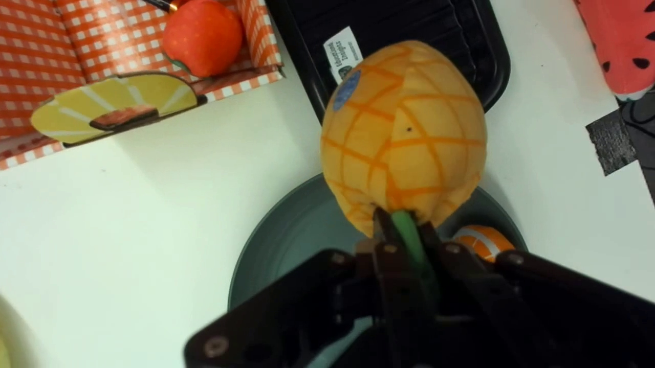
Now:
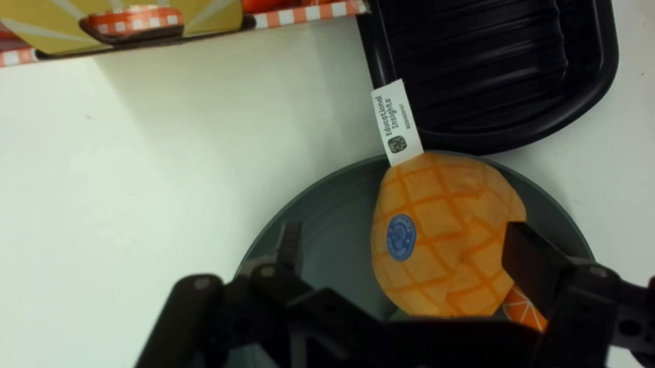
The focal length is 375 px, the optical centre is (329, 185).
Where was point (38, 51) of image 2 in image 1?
[64, 143]
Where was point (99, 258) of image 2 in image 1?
[129, 278]
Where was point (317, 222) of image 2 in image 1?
[291, 226]
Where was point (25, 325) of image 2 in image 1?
[82, 337]
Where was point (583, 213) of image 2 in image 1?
[512, 186]
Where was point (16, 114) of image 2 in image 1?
[50, 177]
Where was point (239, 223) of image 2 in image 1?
[232, 235]
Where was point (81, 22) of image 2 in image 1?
[90, 123]
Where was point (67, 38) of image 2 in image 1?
[81, 133]
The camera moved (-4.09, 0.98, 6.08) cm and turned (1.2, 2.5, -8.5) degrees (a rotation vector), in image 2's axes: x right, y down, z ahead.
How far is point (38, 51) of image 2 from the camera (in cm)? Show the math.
In image 1: (64, 143)
Lens distortion: small
Without the rotation = (64, 143) rotated by (-1.2, -2.5, 8.5) degrees = (49, 109)
Disparity in y = 109 − 51 = 58 px
Pixels from centre = 109 − 185 = -76 px
Depth = (focal length × move down − pixels from centre × move ahead) / disparity = (375 × 0.98 − (-76) × 6.08) / 58 = (367.5 − (-462.08)) / 58 = 829.58 / 58 = 14.3 cm
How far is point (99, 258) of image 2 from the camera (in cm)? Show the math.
In image 1: (129, 278)
Lens distortion: small
Without the rotation = (129, 278) rotated by (-1.2, -2.5, 8.5) degrees = (94, 256)
Disparity in x = 94 − 99 = -5 px, too small to triangulate
Estimated depth ≈ 25.0 cm
